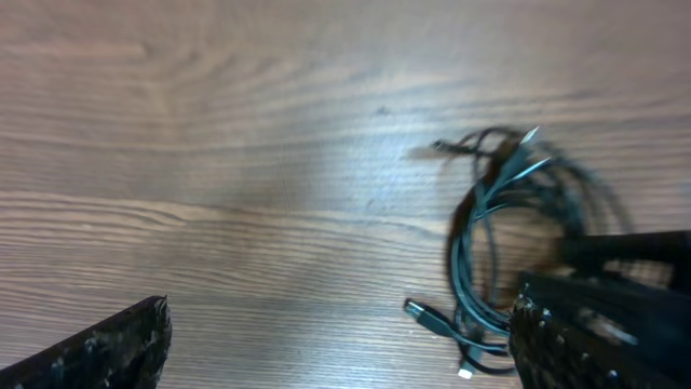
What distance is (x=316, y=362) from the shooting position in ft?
0.936

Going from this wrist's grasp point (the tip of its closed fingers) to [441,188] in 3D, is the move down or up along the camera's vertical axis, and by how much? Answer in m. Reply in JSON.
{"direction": "up", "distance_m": 0.039}

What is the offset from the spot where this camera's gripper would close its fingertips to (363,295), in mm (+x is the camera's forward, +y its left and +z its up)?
(192, -15, -48)

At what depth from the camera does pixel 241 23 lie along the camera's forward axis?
277 mm

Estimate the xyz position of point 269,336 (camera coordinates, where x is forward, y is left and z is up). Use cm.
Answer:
(28.3, 6.2, -11.4)

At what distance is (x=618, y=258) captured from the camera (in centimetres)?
21.7

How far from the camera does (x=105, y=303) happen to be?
0.898ft

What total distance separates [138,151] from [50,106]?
75mm

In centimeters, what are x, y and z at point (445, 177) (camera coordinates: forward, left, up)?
(29.0, -8.1, 1.4)

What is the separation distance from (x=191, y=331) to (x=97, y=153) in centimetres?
15.8

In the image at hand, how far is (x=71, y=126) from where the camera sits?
0.270m

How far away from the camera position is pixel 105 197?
0.894 ft

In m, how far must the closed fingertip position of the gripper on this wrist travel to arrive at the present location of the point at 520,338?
0.047

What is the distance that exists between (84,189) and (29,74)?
0.319 feet

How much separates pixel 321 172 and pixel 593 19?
10.46 inches

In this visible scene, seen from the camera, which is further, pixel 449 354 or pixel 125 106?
pixel 449 354

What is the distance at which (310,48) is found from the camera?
28.1 centimetres

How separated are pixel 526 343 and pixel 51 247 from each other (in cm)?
33.1

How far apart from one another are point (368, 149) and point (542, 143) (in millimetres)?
148

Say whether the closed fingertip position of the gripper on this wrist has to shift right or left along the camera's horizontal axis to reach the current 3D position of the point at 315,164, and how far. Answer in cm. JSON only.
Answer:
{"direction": "left", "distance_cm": 2.4}

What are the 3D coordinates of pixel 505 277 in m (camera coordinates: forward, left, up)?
(0.295, -0.134, -0.069)

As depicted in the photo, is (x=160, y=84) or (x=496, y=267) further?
(x=496, y=267)

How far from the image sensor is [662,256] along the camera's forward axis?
0.641ft

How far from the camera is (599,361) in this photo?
0.212 ft
